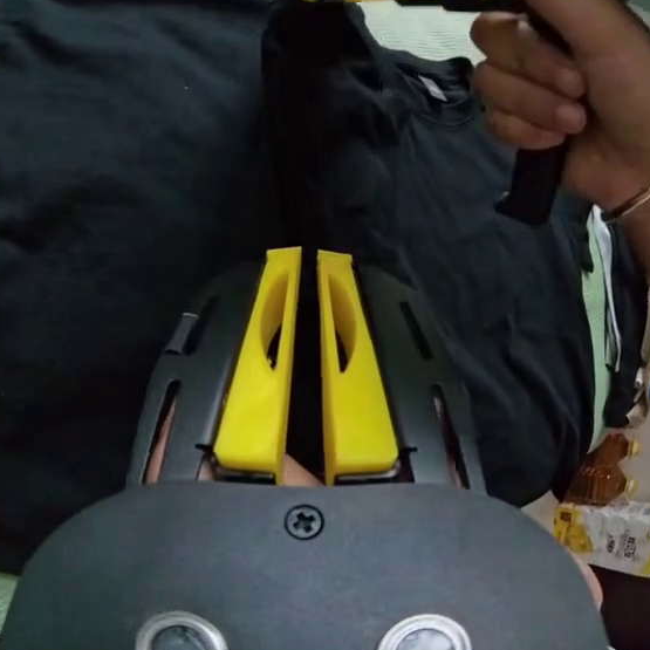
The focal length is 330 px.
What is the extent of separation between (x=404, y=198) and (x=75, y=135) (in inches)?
10.64

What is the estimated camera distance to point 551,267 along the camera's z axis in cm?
41.1

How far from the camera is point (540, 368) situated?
38.3 cm

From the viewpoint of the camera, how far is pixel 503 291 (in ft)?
1.183

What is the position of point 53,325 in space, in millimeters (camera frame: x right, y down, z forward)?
(-136, 5, 131)

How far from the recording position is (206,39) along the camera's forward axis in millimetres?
166

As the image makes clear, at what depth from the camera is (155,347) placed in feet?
0.527

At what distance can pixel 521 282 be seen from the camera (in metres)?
0.379

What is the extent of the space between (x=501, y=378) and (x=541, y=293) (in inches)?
5.81

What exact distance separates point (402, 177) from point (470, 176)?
0.413 ft

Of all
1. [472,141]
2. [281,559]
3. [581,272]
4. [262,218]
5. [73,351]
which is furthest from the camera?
[581,272]

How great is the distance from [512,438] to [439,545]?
371 mm

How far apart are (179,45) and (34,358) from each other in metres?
0.222

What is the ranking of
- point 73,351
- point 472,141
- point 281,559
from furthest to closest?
point 472,141 → point 73,351 → point 281,559

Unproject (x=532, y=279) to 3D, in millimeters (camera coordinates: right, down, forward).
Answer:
(281, -53, 391)

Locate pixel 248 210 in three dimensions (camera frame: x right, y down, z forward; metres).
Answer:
(-0.045, -0.067, 0.180)

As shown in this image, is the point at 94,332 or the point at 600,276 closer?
the point at 94,332

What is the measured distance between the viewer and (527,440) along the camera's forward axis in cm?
36.0

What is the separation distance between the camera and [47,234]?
0.125m

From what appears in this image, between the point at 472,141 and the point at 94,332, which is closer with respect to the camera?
the point at 94,332

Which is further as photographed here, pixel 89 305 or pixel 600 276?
pixel 600 276

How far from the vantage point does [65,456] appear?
0.138 metres

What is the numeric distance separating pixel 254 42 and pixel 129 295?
0.675ft
